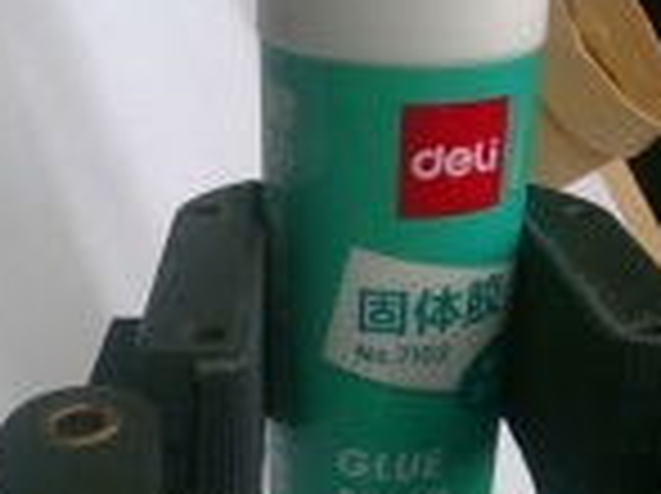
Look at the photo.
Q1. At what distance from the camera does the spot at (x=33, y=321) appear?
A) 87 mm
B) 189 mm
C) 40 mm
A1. B) 189 mm

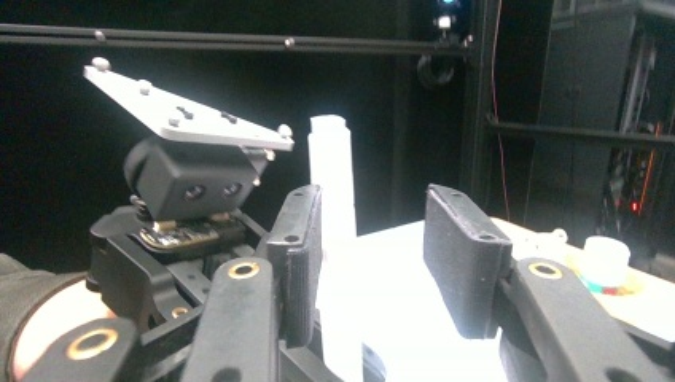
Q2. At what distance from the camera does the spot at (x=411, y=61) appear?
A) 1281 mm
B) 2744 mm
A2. A) 1281 mm

